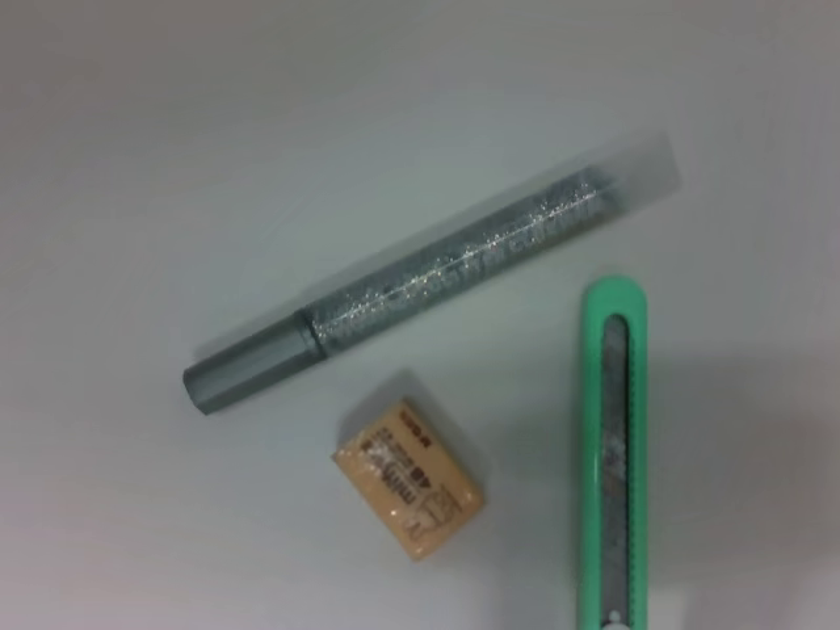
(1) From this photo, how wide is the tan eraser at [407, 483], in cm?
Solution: 2.2 centimeters.
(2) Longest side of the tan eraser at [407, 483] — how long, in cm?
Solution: 3.2 centimeters.
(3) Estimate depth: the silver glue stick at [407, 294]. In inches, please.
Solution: 7.5 inches.
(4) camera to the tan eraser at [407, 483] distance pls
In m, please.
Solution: 0.184 meters.
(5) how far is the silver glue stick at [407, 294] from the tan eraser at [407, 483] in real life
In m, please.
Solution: 0.044 meters.
